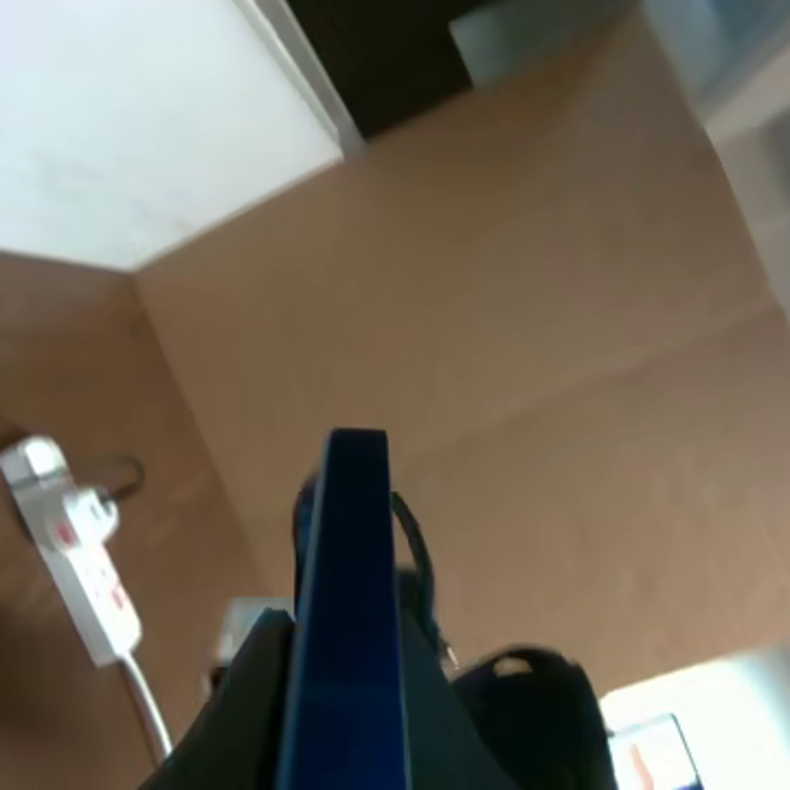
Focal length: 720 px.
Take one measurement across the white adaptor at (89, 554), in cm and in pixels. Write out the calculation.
Physical size: about 20.9 cm
Edges: (33, 438), (135, 647)
Size in pixels = sqrt((135 - 33)^2 + (647 - 438)^2) = 233 px
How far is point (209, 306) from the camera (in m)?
1.013
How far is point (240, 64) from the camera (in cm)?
59.8
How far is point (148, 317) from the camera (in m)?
1.037
